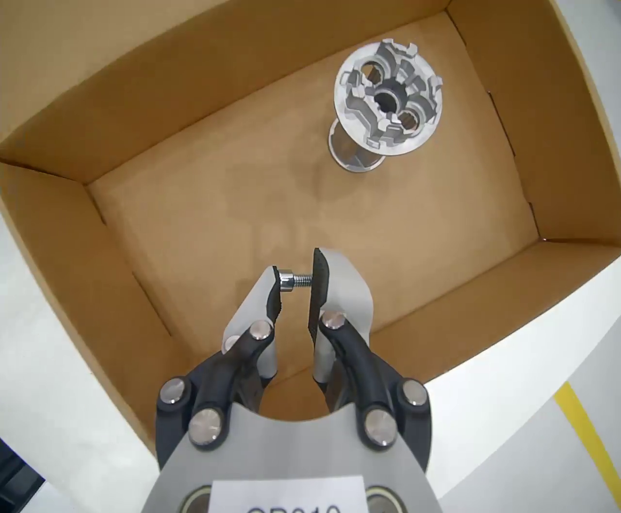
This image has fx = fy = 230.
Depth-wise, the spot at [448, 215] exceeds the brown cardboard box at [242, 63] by 0.05 meters.
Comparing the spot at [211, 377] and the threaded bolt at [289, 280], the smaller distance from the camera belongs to the spot at [211, 377].
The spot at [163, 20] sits 0.10 meters from the camera.
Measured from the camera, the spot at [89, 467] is 0.18 meters away.
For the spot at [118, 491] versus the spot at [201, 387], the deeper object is the spot at [118, 491].
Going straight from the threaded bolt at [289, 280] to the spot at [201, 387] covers 0.06 meters.
